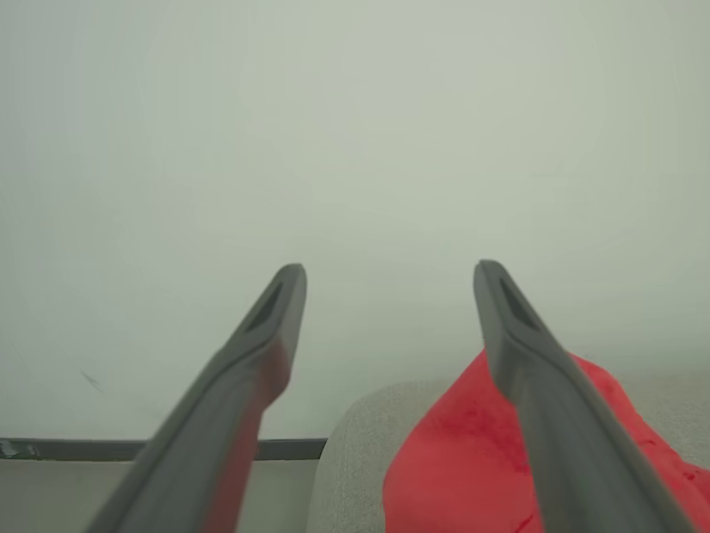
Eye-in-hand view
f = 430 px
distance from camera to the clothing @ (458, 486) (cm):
19.4
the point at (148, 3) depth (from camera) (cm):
51.7
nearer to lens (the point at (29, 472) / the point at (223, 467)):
point at (223, 467)
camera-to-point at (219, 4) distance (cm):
51.8
